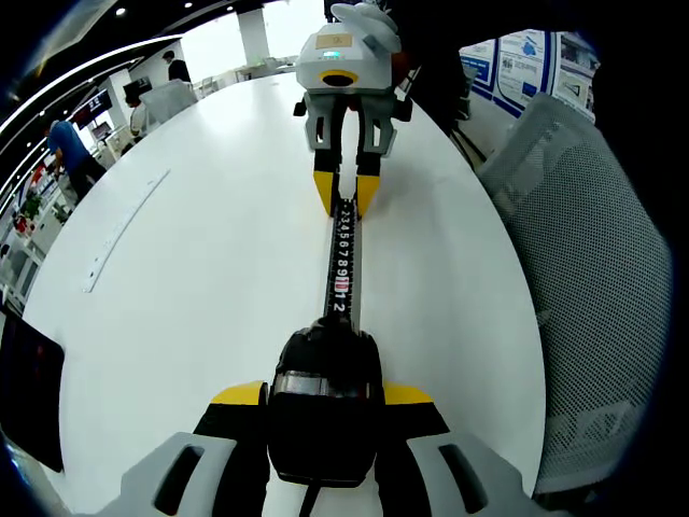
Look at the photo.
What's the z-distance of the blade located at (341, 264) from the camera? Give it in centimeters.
About 20.0 cm
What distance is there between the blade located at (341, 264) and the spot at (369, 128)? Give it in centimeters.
About 12.9 cm
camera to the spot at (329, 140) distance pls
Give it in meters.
About 0.190 m
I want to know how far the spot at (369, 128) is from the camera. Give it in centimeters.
About 17.6 cm
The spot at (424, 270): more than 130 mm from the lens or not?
Yes
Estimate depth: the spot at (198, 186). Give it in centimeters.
About 30.2 cm
